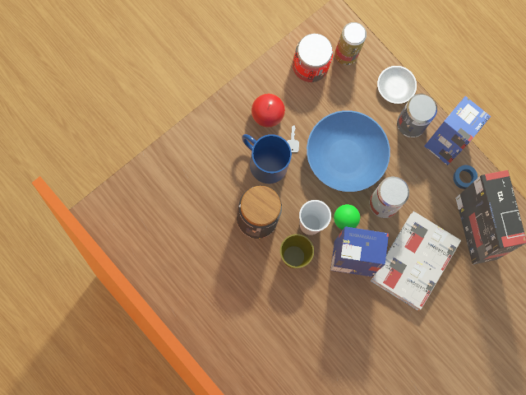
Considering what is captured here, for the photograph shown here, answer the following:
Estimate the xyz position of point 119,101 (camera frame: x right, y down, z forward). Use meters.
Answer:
(-0.449, -0.300, 3.269)

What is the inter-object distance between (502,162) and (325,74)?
115.6cm

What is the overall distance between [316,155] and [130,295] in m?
0.59

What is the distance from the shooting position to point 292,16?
132.44 inches

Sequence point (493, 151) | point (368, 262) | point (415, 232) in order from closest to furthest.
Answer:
point (368, 262) → point (415, 232) → point (493, 151)

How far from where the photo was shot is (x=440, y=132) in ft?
7.20

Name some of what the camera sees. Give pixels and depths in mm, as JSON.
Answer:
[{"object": "book", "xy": [416, 261], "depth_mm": 2240}, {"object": "mug", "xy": [269, 157], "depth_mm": 2296}]

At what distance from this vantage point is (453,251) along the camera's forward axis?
2.25 m

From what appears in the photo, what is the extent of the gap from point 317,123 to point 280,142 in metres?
0.10

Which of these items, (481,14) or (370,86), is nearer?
(370,86)

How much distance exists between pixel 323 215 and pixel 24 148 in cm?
133.0

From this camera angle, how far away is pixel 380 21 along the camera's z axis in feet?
11.08

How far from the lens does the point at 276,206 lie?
213.0 cm

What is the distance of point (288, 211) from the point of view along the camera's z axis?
2276 mm

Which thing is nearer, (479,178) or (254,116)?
(479,178)

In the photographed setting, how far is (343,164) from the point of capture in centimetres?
230.2

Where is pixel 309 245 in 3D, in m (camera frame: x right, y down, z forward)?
(0.098, 0.101, 2.199)

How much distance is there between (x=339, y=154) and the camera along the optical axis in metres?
2.31
